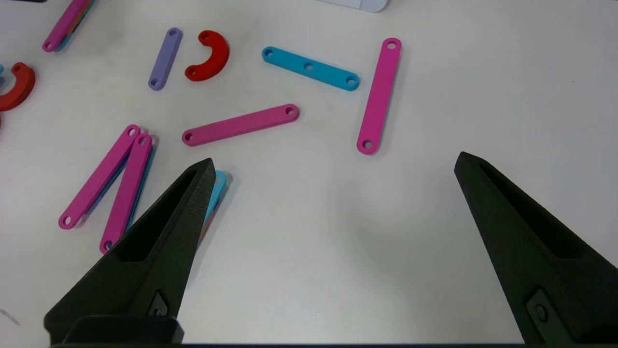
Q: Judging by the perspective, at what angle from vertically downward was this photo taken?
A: 22°.
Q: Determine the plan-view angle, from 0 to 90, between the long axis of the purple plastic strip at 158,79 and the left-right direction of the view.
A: 78°.
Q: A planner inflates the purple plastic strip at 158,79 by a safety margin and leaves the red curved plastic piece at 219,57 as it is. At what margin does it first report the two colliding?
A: 2 cm.
